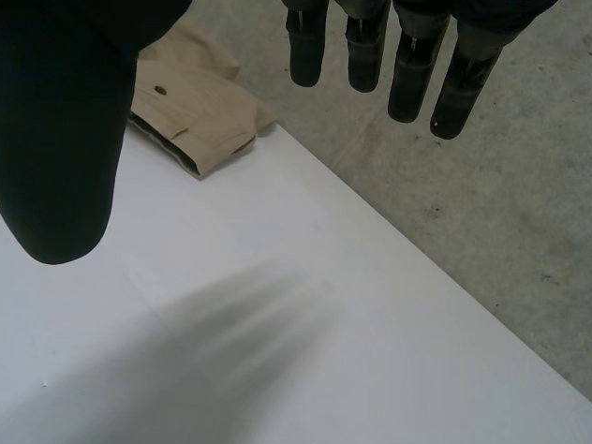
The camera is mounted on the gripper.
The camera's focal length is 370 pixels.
(1) What distance separates the spot at pixel 294,162 from the spot at pixel 534,293, in centimeters? Tell me briefly.
Solution: It comes to 47.0 cm.
(2) If I'm looking through this camera, how far away is the spot at pixel 326,197, in centimeters? Tell me briefly.
Solution: Its depth is about 64.8 cm.
(3) Distance of the spot at pixel 383,110 from the lens, in centimeters? Tell me briefly.
Solution: The depth is 69.6 cm.
